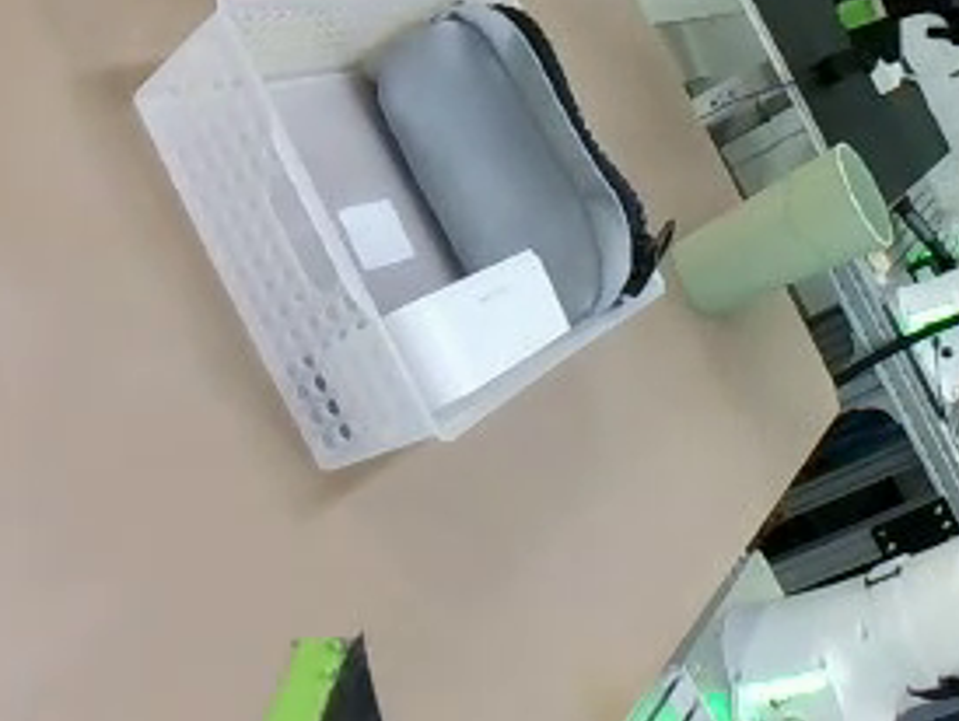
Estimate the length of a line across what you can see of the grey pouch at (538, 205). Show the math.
Actual span ~ 18.7 cm
Edge pixels: (421, 26), (605, 307)
Span in pixels = sqrt((605 - 421)**2 + (307 - 26)**2) = 336 px
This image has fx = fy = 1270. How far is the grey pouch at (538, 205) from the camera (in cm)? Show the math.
Depth = focal length * actual span / span in pixels = 1270 * 18.7 / 336 = 70.7 cm
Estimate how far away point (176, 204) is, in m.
0.547
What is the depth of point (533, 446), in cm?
71.2
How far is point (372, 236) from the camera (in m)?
0.666
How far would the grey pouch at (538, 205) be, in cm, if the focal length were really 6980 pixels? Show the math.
Depth = focal length * actual span / span in pixels = 6980 * 18.7 / 336 = 388.5 cm
